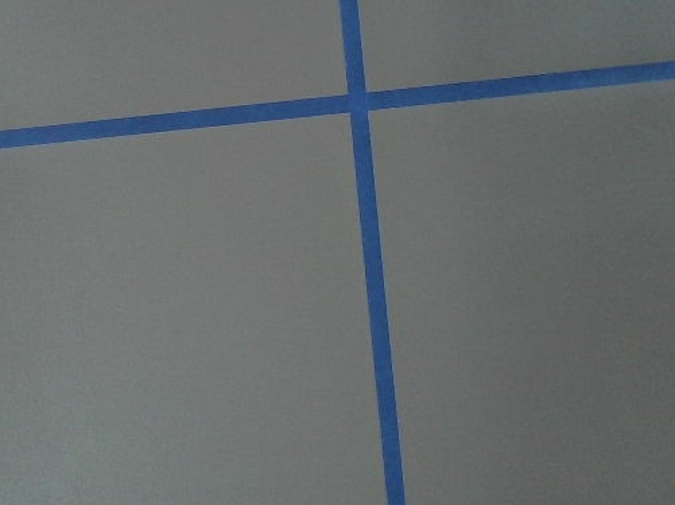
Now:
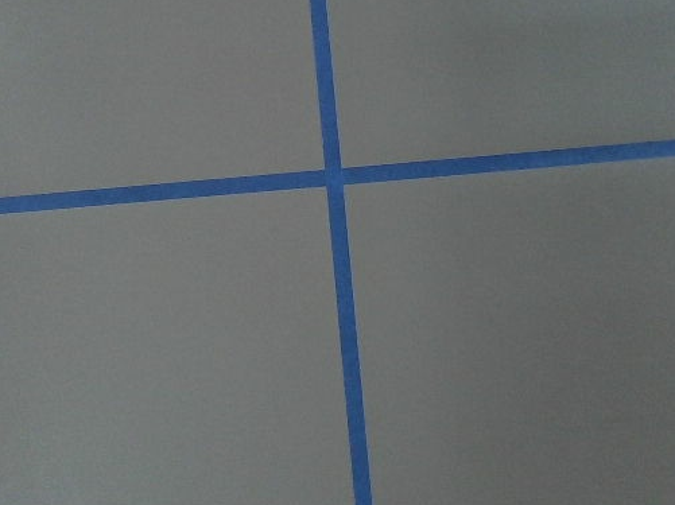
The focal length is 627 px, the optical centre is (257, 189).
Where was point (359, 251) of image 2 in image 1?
[385, 181]
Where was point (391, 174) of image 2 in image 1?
[419, 98]
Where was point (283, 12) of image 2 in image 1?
out of view
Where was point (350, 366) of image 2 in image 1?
[376, 303]
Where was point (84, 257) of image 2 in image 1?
[90, 194]
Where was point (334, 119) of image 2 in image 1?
[358, 38]
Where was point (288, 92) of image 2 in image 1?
[307, 10]
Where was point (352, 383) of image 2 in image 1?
[378, 320]
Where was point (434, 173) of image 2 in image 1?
[466, 96]
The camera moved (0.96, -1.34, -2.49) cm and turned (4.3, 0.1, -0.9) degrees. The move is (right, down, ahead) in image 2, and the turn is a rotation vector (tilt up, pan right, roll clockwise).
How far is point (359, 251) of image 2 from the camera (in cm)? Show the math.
Match in image 1: (385, 181)
Lens distortion: small
Corrected for the turn = (385, 181) rotated by (-4.3, -0.1, 0.9) degrees = (384, 230)
Disparity in x = 384 - 359 = 25 px
Pixels from centre = 384 - 257 = 127 px
Depth = (focal length * move right - pixels from centre * move ahead) / disparity = (627 * 0.96 - 127 * (-2.49)) / 25 = (601.92 - (-316.23)) / 25 = 918.15 / 25 = 36.7 cm
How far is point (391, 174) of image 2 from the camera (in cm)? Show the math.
Match in image 1: (419, 98)
Lens distortion: small
Corrected for the turn = (419, 98) rotated by (-4.3, -0.1, 0.9) degrees = (418, 148)
Disparity in x = 418 - 391 = 27 px
Pixels from centre = 418 - 257 = 161 px
Depth = (focal length * move right - pixels from centre * move ahead) / disparity = (627 * 0.96 - 161 * (-2.49)) / 27 = (601.92 - (-400.89)) / 27 = 1002.81 / 27 = 37.1 cm
